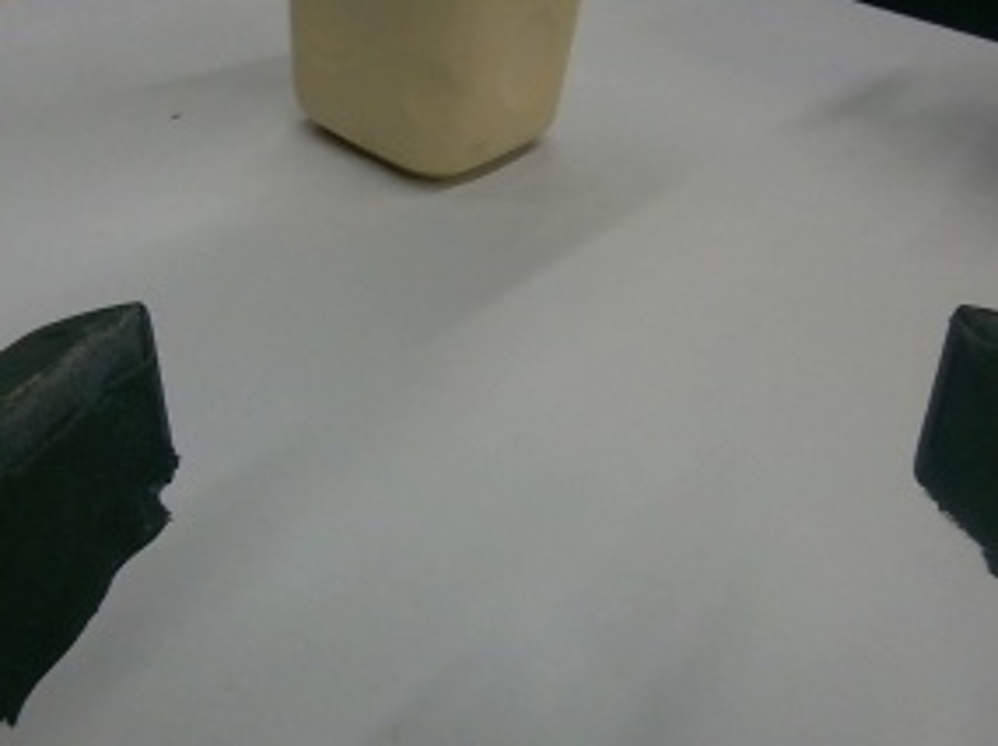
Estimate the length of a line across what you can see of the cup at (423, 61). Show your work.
Physical size: about 9.5 cm
Edges: (292, 61), (565, 61)
Apparent size = 565 - 292 = 273 px
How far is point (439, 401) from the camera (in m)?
0.183
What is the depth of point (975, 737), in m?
0.137
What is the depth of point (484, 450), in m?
0.173
